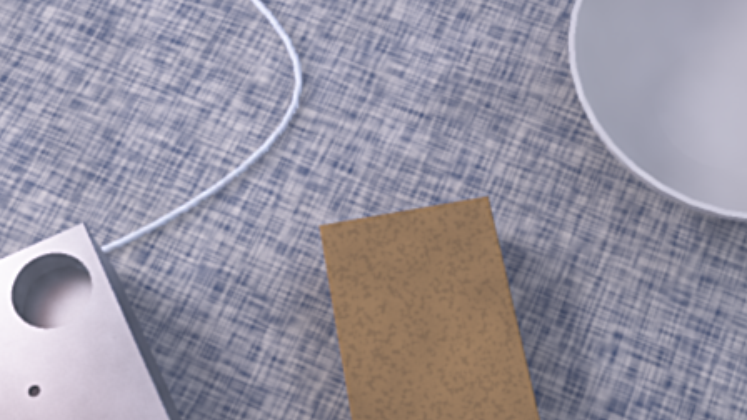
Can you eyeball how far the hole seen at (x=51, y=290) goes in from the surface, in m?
0.020

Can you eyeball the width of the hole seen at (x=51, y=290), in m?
0.038

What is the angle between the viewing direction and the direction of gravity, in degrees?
23

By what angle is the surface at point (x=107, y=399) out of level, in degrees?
0

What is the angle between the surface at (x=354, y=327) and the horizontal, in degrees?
0

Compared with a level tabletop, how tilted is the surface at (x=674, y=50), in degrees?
12

